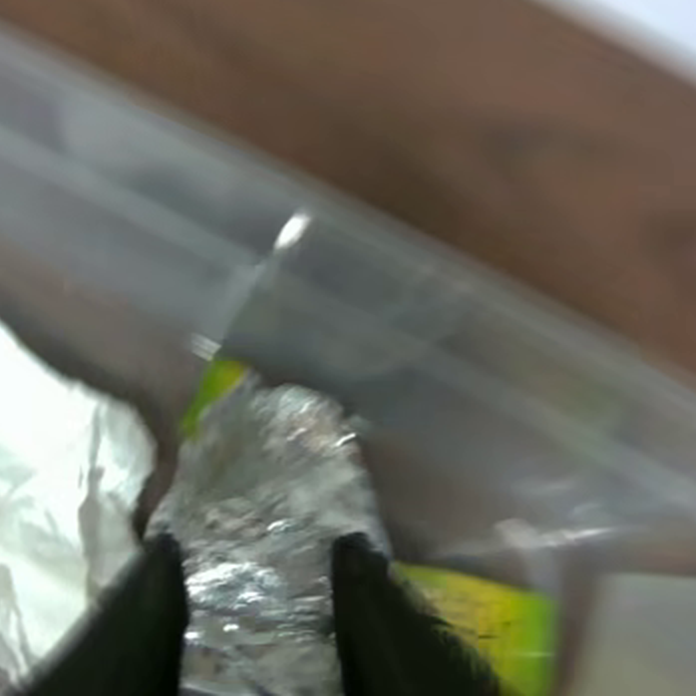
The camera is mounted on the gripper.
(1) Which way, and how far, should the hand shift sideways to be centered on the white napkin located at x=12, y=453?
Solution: left 2.8 in
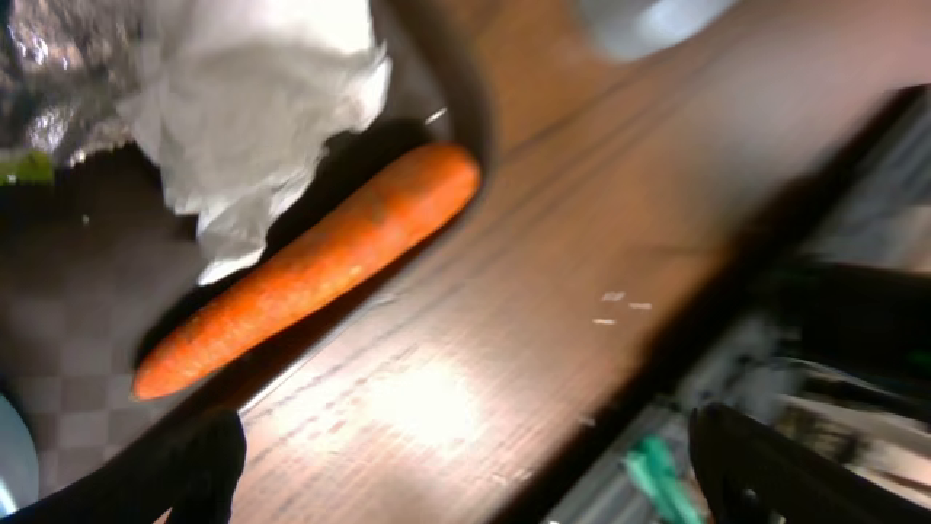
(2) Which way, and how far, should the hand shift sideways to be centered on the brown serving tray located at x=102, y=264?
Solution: left 4.6 in
